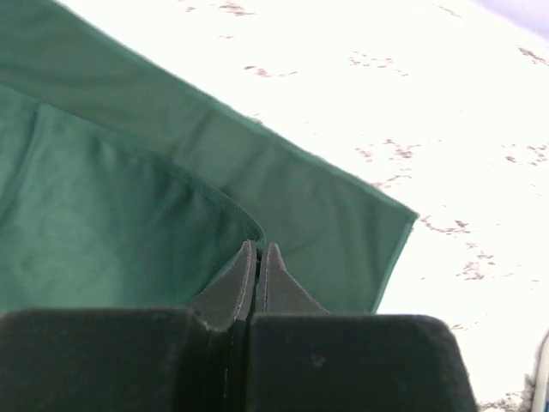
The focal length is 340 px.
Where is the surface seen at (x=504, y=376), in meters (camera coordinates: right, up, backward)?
(0.249, -0.182, -0.363)

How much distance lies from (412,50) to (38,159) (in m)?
0.334

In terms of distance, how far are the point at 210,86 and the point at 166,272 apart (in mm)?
153

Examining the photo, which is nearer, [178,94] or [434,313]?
[178,94]

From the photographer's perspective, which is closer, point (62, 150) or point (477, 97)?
point (62, 150)

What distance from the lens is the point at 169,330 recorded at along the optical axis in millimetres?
34

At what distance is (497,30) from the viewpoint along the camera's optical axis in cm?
34.5

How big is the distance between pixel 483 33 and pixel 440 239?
0.711 ft

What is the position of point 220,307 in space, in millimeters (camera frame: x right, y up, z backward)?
(-14, -24, -81)

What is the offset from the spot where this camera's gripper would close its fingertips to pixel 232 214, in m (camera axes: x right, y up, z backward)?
(-0.024, 0.016, -0.079)

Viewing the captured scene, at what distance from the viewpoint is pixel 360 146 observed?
12.26 inches

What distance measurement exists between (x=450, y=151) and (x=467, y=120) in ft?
0.123

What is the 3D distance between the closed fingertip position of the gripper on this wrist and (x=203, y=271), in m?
0.092

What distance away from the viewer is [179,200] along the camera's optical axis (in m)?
0.233

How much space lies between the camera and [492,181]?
350 mm

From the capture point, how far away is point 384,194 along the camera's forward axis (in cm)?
31.9

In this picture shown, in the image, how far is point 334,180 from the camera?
30.4cm

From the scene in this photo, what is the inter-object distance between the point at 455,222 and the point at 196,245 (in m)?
0.261

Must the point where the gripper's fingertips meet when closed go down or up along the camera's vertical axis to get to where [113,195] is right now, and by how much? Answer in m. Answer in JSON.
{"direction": "up", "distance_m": 0.029}

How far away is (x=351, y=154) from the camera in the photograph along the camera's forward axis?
1.014ft

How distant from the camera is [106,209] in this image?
8.98 inches

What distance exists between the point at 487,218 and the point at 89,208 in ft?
1.214

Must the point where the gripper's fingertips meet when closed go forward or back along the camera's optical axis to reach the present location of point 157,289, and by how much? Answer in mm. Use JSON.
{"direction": "forward", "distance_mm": 83}

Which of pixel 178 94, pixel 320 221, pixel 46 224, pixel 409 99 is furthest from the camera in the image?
pixel 409 99

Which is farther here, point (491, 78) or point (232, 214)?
point (491, 78)

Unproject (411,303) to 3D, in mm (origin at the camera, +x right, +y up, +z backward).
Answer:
(133, -92, -331)

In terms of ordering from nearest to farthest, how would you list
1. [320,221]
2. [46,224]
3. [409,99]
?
[46,224] < [320,221] < [409,99]
